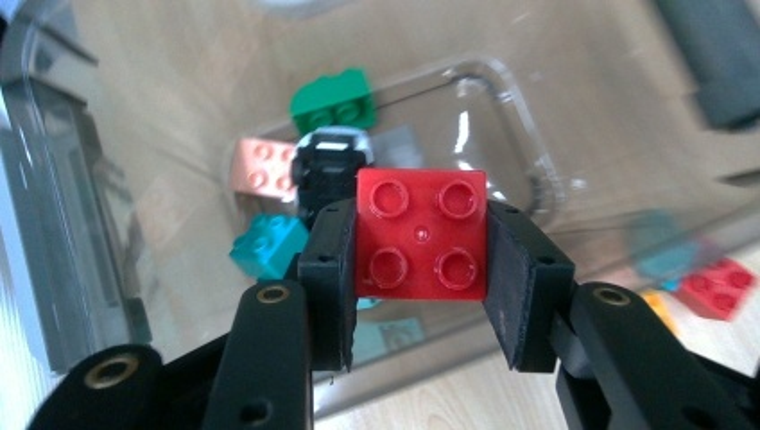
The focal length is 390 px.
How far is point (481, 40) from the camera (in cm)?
26.3
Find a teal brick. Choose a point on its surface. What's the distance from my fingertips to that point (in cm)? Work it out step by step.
Where the fingertips would meet: pixel (410, 237), depth ≈ 11.2 cm
Teal brick: pixel (273, 240), depth ≈ 20.6 cm
Ahead = object depth − fingertip depth = 20.6 − 11.2 = 9.4 cm
Right of the fingertips ≈ -6.5 cm
Down from the fingertips ≈ 0.8 cm
Total distance = √(ahead² + right² + down²) = √(9.4² + (-6.5)² + 0.8²) = 11.5 cm
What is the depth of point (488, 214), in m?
0.102
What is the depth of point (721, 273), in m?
0.219
